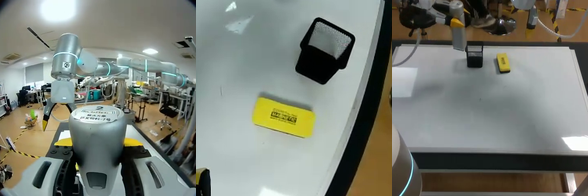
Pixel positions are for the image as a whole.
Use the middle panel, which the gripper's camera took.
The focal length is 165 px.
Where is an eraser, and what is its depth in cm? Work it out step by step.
Location: (283, 116)
Edges: (254, 109), (313, 126)
Span in pixels = sqrt((313 - 254)^2 + (126 - 109)^2) = 61 px
Real span: about 10.9 cm
Depth = focal length * real span / span in pixels = 165 * 10.9 / 61 = 29.5 cm
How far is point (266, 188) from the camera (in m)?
0.278
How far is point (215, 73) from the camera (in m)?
0.306
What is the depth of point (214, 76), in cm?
30.4
